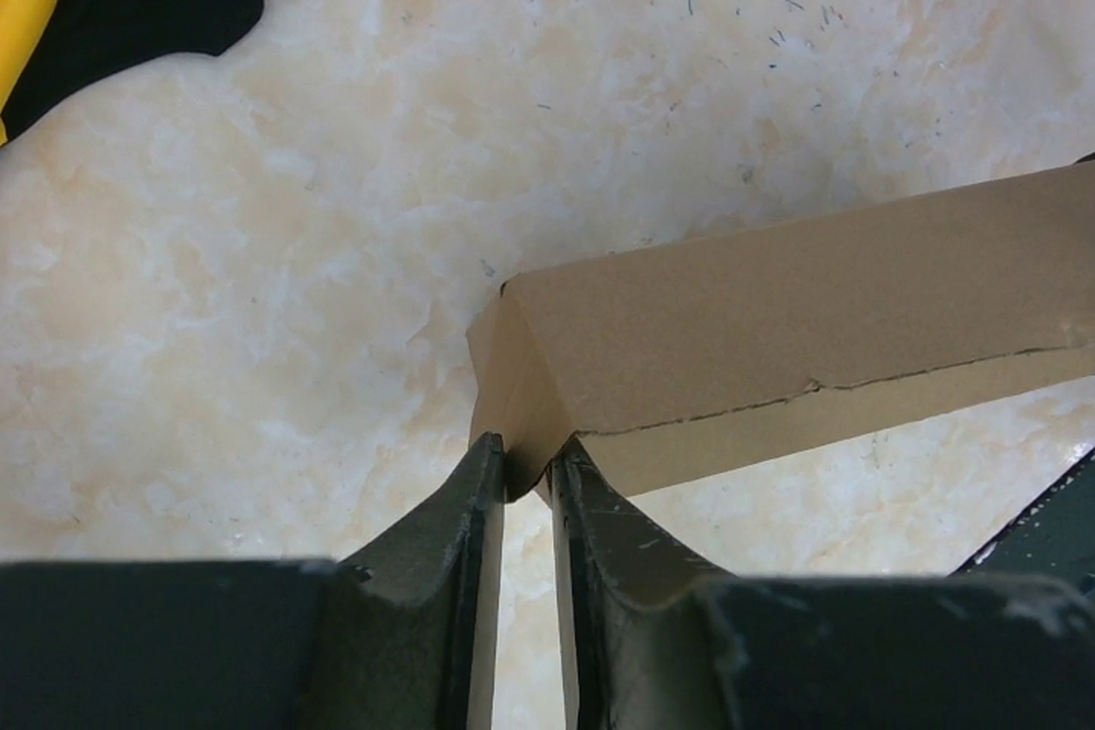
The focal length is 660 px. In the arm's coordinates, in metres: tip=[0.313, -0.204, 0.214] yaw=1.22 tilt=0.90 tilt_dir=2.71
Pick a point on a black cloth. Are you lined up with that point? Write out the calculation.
Black cloth: at (107, 34)
Going straight down, the gripper lands at: (527, 450)
Offset right in the image: about -0.184 m
Offset up in the image: about 0.179 m
Image right, in the arm's axes = (cos(yaw), sin(yaw)) = (cos(1.22), sin(1.22)) = (0.344, 0.939)
Image up, in the arm's axes = (-sin(yaw), cos(yaw)) = (-0.939, 0.344)
Move = offset right * image right + offset up * image up = -0.184 * (0.344, 0.939) + 0.179 * (-0.939, 0.344) = (-0.231, -0.111) m
New position = tip + move = (0.313, -0.204) + (-0.231, -0.111) = (0.082, -0.315) m
Length of the move = sqrt((-0.231)^2 + (-0.111)^2) = 0.256 m
Lined up (within 0.02 m)? 0.256 >= 0.02, so no
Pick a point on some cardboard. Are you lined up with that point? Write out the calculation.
Cardboard: at (712, 353)
Going straight down, the gripper lands at: (527, 450)
Offset right in the image: about 0.042 m
Offset up in the image: about 0.023 m
Image right, in the arm's axes = (cos(yaw), sin(yaw)) = (cos(1.22), sin(1.22)) = (0.344, 0.939)
Image up, in the arm's axes = (-sin(yaw), cos(yaw)) = (-0.939, 0.344)
Move = offset right * image right + offset up * image up = 0.042 * (0.344, 0.939) + 0.023 * (-0.939, 0.344) = (-0.007, 0.047) m
New position = tip + move = (0.313, -0.204) + (-0.007, 0.047) = (0.306, -0.157) m
Length of the move = sqrt((-0.007)^2 + 0.047^2) = 0.048 m
Lined up (within 0.02 m)? 0.048 >= 0.02, so no
